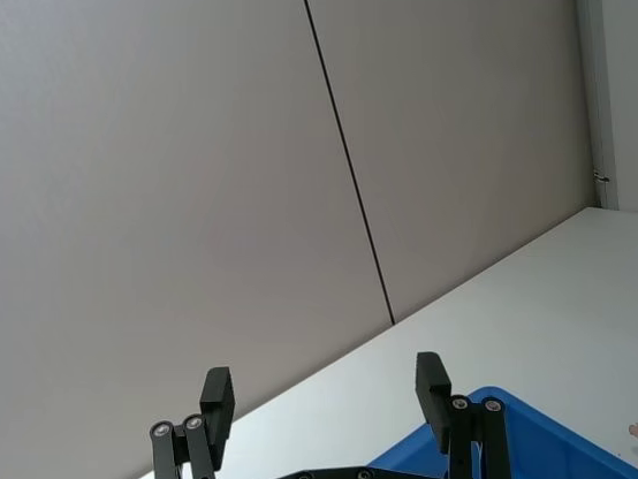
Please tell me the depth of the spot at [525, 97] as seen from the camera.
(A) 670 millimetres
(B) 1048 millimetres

(A) 670 millimetres

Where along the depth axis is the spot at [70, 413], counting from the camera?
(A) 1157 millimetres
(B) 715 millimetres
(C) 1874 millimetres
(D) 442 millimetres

(D) 442 millimetres

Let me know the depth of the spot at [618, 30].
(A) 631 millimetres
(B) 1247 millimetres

(A) 631 millimetres

